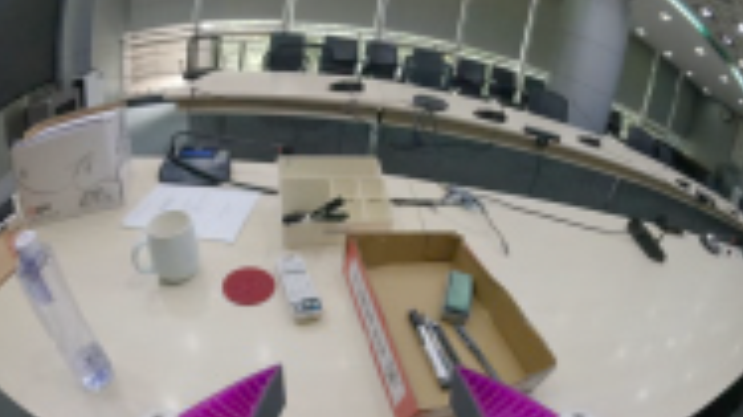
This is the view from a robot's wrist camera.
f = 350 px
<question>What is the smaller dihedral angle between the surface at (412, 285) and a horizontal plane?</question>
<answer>0°.</answer>
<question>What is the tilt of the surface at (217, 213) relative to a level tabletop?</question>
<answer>1°.</answer>
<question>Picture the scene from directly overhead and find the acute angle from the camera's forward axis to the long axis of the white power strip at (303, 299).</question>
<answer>30°.</answer>
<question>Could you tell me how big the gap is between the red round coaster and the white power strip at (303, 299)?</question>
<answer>0.010 metres.</answer>
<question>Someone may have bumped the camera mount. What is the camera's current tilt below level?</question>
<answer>29°.</answer>
